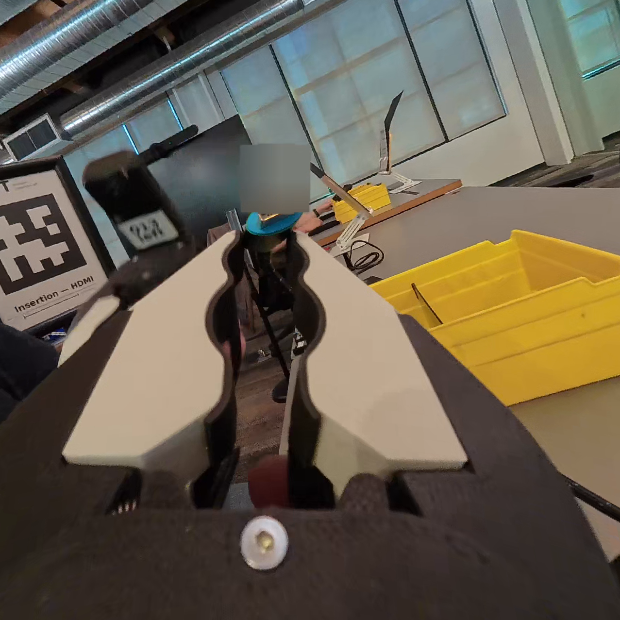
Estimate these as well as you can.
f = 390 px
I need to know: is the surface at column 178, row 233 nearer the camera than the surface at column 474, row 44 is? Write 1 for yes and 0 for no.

1

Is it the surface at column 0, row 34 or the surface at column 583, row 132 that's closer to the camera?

the surface at column 0, row 34

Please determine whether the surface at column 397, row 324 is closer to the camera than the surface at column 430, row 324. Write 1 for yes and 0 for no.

1

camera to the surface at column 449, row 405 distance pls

7.8 cm

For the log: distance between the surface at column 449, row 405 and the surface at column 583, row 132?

579.2 cm

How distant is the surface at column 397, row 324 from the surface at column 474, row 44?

589.8 cm

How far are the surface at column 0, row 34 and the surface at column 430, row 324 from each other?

447.6 cm

